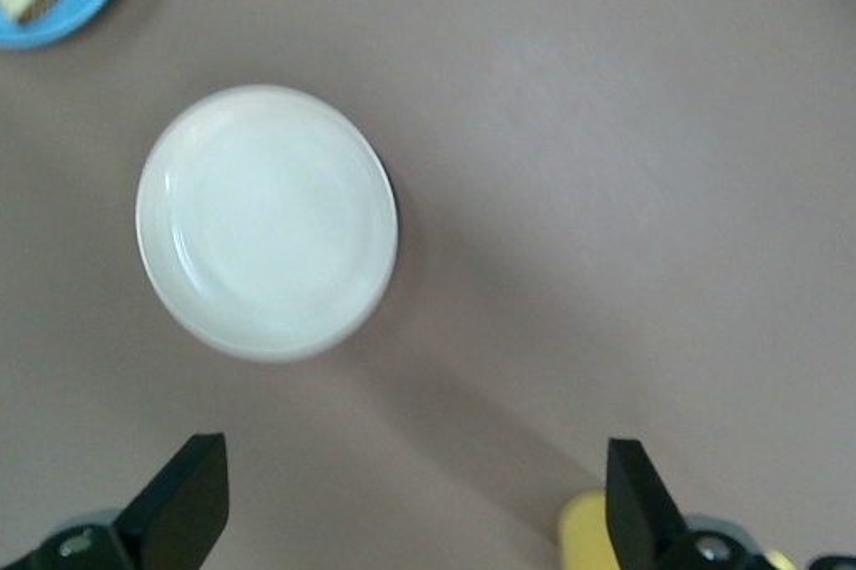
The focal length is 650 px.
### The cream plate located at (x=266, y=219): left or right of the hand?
left

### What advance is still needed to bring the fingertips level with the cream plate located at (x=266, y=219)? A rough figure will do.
roughly 34 cm

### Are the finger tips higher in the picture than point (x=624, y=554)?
yes

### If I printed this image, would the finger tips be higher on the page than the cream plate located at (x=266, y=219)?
no

